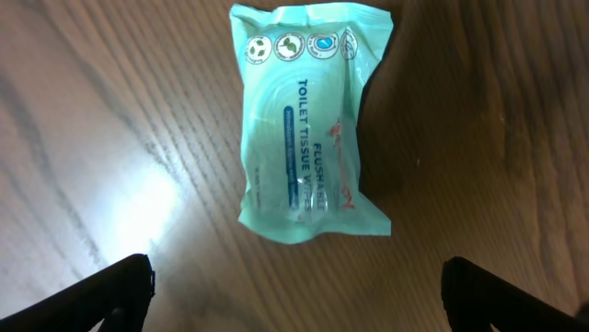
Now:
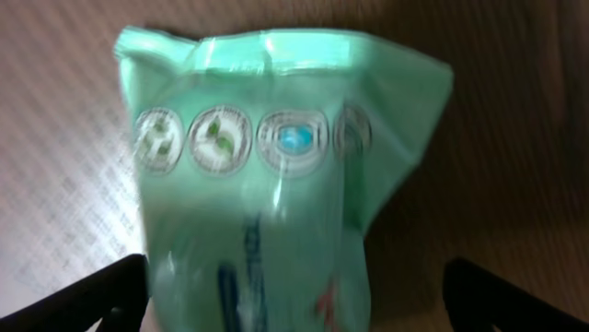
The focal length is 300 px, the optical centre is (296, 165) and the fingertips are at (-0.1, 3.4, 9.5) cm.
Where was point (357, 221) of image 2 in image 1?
[351, 110]
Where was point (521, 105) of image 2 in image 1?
[446, 60]
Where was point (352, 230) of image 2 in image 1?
[348, 117]
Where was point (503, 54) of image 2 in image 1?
[433, 31]
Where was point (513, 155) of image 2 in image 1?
[444, 89]
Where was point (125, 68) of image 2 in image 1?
[235, 22]
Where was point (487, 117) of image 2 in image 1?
[427, 66]
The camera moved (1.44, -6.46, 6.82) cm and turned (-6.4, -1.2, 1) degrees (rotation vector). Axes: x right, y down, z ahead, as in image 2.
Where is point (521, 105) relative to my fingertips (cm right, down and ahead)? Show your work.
Match in image 1: (446, 60)
Lens distortion: small
Corrected for the turn = (446, 60) rotated by (6.4, 1.2, -1) degrees = (459, 16)
Shift in y = 16 - 105 = -89 px
Pixels from centre = 16 - 165 = -149 px
Depth = (focal length * move down - pixels from centre * move ahead) / shift = (300 * (-6.46) - (-149) * 6.82) / (-89) = (-1938 - (-1016.18)) / (-89) = -921.82 / (-89) = 10.4 cm
Right of the camera = (x - centre x) * depth / focal length = (521 - 296) * 10.4 / 300 = 7.8 cm
Down from the camera = (y - centre y) * depth / focal length = (105 - 165) * 10.4 / 300 = -2.1 cm
From the fingertips = (right, down, depth) - fingertips = (7.8, -2.1, 10.4) - (-0.1, 3.4, 9.5) = (7.9, -5.5, 0.9) cm
Would closing now pinch that exact spot? no
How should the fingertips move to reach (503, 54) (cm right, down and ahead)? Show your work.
Match in image 1: (433, 31)
Lens distortion: small
Corrected for the turn = (433, 31) rotated by (6.4, 1.2, -1) degrees = (446, -16)
Shift in y = -16 - 54 = -70 px
Pixels from centre = -16 - 165 = -181 px
Depth = (focal length * move down - pixels from centre * move ahead) / shift = (300 * (-6.46) - (-181) * 6.82) / (-70) = (-1938 - (-1234.42)) / (-70) = -703.58 / (-70) = 10.1 cm
Right of the camera = (x - centre x) * depth / focal length = (503 - 296) * 10.1 / 300 = 7.0 cm
Down from the camera = (y - centre y) * depth / focal length = (54 - 165) * 10.1 / 300 = -3.7 cm
From the fingertips = (right, down, depth) - fingertips = (7.0, -3.7, 10.1) - (-0.1, 3.4, 9.5) = (7.1, -7.1, 0.6) cm
Would closing now pinch that exact spot? no
